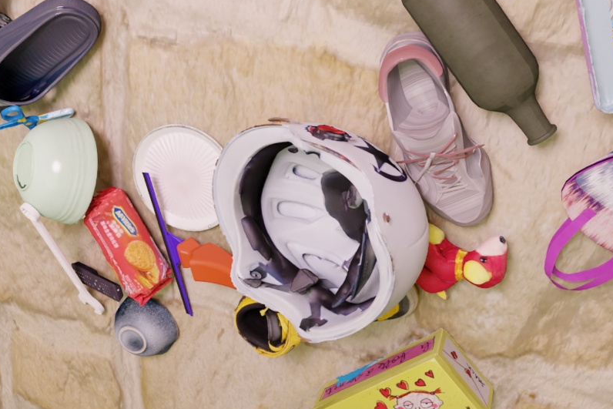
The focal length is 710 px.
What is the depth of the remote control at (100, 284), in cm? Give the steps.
Opposite edges: (71, 265), (122, 297)
Real span parallel to the image plane ≈ 9.3 cm
Span in pixels = √((122 - 71)² + (297 - 265)²) = 60 px
Distance from the camera = focal length · real span / span in pixels = 710 · 9.3 / 60 = 110.1 cm
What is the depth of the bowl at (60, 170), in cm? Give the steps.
Opposite edges: (63, 118), (63, 223)
Real span parallel to the image plane ≈ 14.5 cm
Span in pixels = 223 - 118 = 105 px
Distance from the camera = focal length · real span / span in pixels = 710 · 14.5 / 105 = 98.0 cm
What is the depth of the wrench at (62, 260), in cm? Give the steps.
Opposite edges: (22, 203), (99, 314)
Real span parallel to the image plane ≈ 20.3 cm
Span in pixels = √((99 - 22)² + (314 - 203)²) = 135 px
Distance from the camera = focal length · real span / span in pixels = 710 · 20.3 / 135 = 106.8 cm
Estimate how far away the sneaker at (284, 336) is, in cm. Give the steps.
Opposite edges: (234, 317), (414, 310)
Real span parallel to the image plane ≈ 23.5 cm
Span in pixels = √((414 - 234)² + (317 - 310)²) = 180 px
Distance from the camera = focal length · real span / span in pixels = 710 · 23.5 / 180 = 92.7 cm
